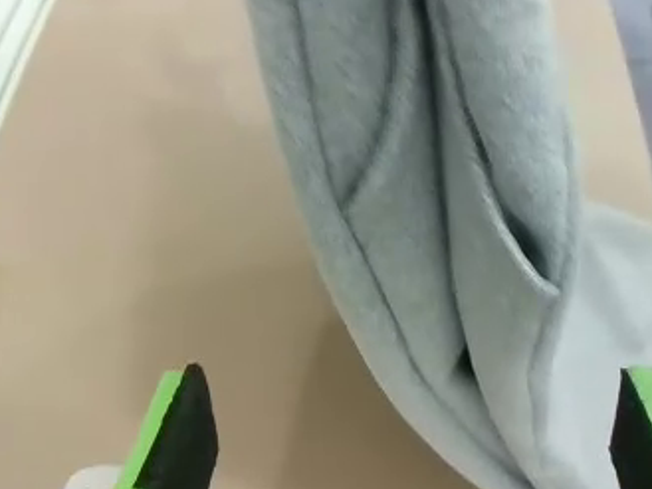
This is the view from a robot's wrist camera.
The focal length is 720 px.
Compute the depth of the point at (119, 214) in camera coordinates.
Roughly 49.8 cm from the viewpoint.
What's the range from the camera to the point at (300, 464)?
Roughly 44.6 cm from the viewpoint.
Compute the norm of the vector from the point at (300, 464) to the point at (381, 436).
Around 5.9 cm, point to point.
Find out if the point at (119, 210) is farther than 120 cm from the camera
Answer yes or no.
no
